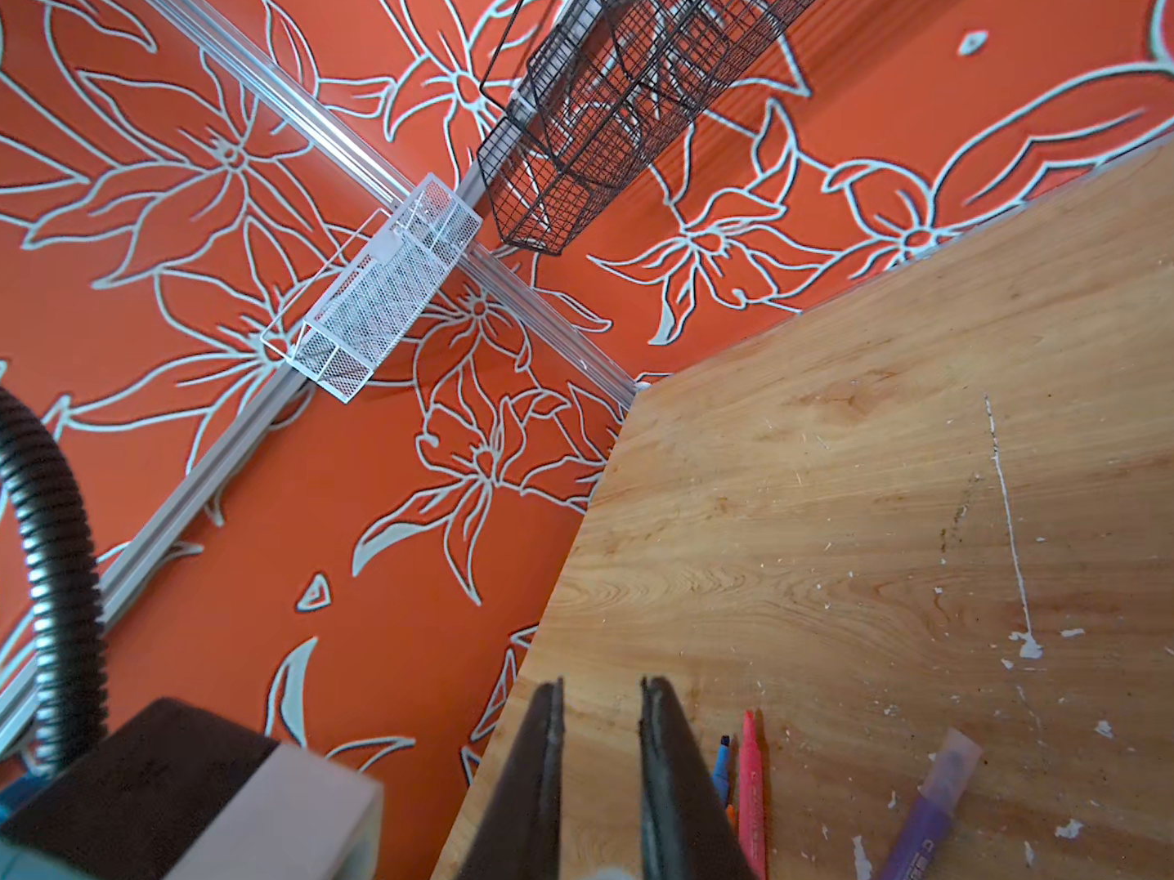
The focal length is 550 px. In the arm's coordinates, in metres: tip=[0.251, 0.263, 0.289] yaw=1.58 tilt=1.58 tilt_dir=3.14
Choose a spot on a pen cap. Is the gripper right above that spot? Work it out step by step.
Pen cap: at (957, 760)
Where the gripper would land: (597, 708)
Gap right in the picture ≈ -0.028 m, after correcting for the viewing angle (in raw pixels, the point is right of the landing spot)
Gap up in the picture ≈ 0.111 m, after correcting for the viewing angle (in raw pixels, the point is below the landing spot)
Picture right, in the arm's axes = (cos(yaw), sin(yaw)) = (cos(1.58), sin(1.58)) = (-0.009, 1.000)
Picture up, in the arm's axes = (-sin(yaw), cos(yaw)) = (-1.000, -0.009)
Move = gap right · picture right + gap up · picture up = -0.028 · (-0.009, 1.000) + 0.111 · (-1.000, -0.009) = (-0.111, -0.029) m
Target = tip + move = (0.251, 0.263) + (-0.111, -0.029) = (0.140, 0.234) m
Length of the move = √((-0.111)² + (-0.029)²) = 0.115 m
Lined up (within 0.02 m)? 0.115 ≥ 0.02, so no
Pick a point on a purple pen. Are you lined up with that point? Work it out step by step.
Purple pen: at (919, 842)
Where the gripper would land: (597, 708)
Gap right in the picture ≈ -0.063 m, after correcting for the viewing angle (in raw pixels, the point is right of the landing spot)
Gap up in the picture ≈ 0.090 m, after correcting for the viewing angle (in raw pixels, the point is below the landing spot)
Picture right, in the arm's axes = (cos(yaw), sin(yaw)) = (cos(1.58), sin(1.58)) = (-0.009, 1.000)
Picture up, in the arm's axes = (-sin(yaw), cos(yaw)) = (-1.000, -0.009)
Move = gap right · picture right + gap up · picture up = -0.063 · (-0.009, 1.000) + 0.090 · (-1.000, -0.009) = (-0.089, -0.064) m
Target = tip + move = (0.251, 0.263) + (-0.089, -0.064) = (0.162, 0.199) m
Length of the move = √((-0.089)² + (-0.064)²) = 0.110 m
Lined up (within 0.02 m)? 0.110 ≥ 0.02, so no
